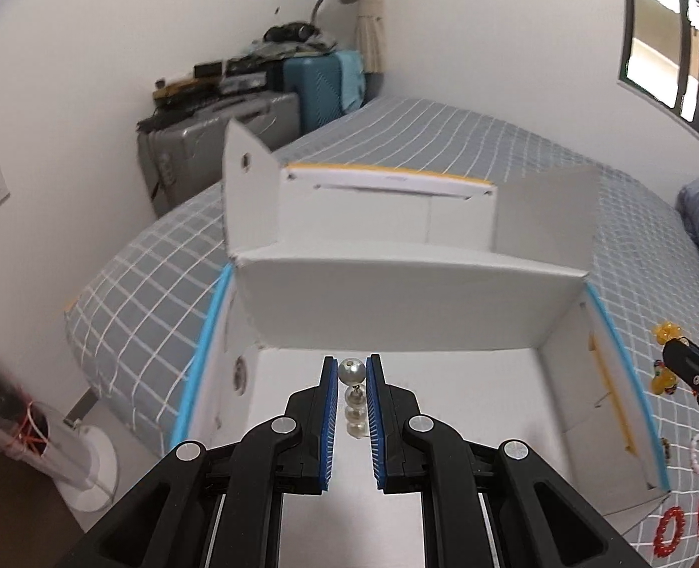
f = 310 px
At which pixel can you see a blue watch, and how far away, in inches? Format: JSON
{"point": null, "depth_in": null}
